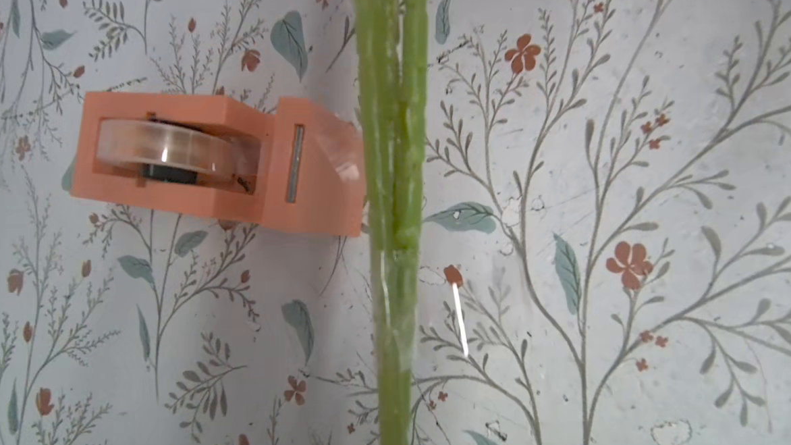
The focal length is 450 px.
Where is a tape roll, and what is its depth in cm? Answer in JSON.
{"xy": [133, 142], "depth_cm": 17.7}
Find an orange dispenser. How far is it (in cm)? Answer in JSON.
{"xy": [196, 156], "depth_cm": 17.5}
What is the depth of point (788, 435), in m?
0.148
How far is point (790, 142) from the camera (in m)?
0.153
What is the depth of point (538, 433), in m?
0.176
